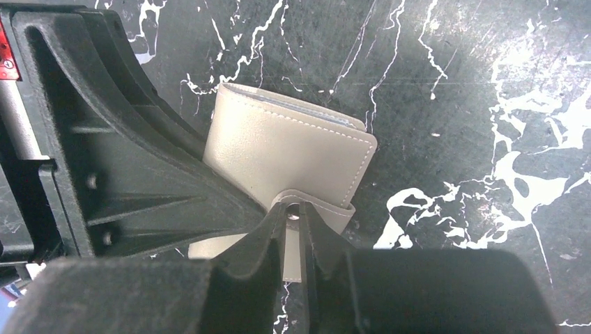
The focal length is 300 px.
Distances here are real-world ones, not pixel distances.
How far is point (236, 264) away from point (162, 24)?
6.66 inches

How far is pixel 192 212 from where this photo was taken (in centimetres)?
14.6

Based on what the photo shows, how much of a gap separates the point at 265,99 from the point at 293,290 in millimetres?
133

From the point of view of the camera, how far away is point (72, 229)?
0.398ft

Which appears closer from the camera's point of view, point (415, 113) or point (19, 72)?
point (19, 72)

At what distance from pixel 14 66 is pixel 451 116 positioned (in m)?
0.163

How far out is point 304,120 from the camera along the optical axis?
0.445 ft

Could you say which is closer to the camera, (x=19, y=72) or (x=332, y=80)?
(x=19, y=72)

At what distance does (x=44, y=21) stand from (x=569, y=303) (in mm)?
233

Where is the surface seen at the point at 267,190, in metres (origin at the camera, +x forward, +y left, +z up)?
(0.154, 0.015, -0.010)

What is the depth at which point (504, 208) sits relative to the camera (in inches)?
5.42

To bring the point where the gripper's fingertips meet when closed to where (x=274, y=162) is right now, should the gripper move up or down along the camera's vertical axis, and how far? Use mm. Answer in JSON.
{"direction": "up", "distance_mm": 23}

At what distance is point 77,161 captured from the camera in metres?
0.112

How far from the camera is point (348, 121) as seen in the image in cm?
15.0

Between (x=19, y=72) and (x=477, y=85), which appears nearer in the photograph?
(x=19, y=72)

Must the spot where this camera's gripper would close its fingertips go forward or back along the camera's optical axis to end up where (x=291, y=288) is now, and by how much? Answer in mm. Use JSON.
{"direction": "forward", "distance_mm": 55}

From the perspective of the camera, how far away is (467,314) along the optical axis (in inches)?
1.17

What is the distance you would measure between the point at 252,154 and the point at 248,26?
0.237 ft

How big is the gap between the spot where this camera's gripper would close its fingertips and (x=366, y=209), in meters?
0.043

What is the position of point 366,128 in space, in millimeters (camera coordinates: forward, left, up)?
(152, -36, 21)

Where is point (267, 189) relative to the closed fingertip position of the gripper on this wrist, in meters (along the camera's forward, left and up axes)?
(0.004, 0.013, 0.009)

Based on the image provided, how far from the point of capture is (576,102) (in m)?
0.117

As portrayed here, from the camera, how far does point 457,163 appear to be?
5.51 inches

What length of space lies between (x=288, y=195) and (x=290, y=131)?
0.112ft

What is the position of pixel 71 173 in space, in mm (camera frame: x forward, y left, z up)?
(111, 83, -1)
